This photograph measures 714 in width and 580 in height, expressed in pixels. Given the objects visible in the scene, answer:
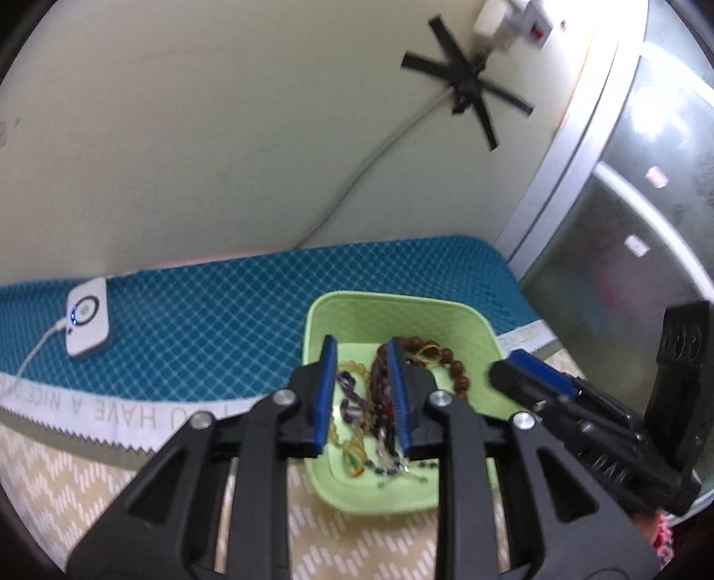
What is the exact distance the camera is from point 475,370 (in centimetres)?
23.8

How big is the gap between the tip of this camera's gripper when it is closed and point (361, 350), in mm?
127

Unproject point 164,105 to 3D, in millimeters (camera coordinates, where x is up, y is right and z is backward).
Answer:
(141, -157, -143)

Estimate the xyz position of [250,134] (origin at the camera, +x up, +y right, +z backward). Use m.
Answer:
(0.128, -0.095, -0.200)

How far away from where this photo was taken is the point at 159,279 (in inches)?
9.33

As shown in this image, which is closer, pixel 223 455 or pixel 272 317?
pixel 223 455

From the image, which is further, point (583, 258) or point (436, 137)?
point (583, 258)

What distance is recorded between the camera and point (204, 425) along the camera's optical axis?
6.4cm

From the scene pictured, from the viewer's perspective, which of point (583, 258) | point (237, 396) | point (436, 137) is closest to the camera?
point (237, 396)

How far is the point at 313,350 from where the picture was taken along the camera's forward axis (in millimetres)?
207

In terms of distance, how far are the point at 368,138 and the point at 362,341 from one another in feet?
0.66

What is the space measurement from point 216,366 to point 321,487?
13.8cm

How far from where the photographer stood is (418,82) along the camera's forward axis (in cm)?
21.8

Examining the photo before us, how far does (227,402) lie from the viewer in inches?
7.25

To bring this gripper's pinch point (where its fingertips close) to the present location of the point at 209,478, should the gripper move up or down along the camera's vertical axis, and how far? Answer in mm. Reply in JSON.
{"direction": "down", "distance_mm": 19}

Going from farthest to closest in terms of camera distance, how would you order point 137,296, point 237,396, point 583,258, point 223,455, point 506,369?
point 583,258 → point 137,296 → point 237,396 → point 506,369 → point 223,455

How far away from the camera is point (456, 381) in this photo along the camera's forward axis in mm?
236

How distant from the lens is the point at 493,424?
2.71 inches

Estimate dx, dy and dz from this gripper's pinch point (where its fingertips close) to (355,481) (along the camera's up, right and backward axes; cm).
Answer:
(-11.3, -0.3, -3.5)

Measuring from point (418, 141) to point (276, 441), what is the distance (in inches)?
11.96

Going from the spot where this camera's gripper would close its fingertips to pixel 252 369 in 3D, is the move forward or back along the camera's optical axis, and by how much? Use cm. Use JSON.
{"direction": "forward", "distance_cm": 8.2}

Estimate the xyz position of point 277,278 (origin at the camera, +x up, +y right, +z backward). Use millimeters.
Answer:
(5, -88, -284)

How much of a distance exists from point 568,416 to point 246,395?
0.716 feet

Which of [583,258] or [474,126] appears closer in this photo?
[474,126]

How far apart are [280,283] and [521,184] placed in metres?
0.42

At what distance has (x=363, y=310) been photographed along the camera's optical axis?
24.4 centimetres

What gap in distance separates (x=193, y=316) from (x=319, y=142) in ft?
0.68
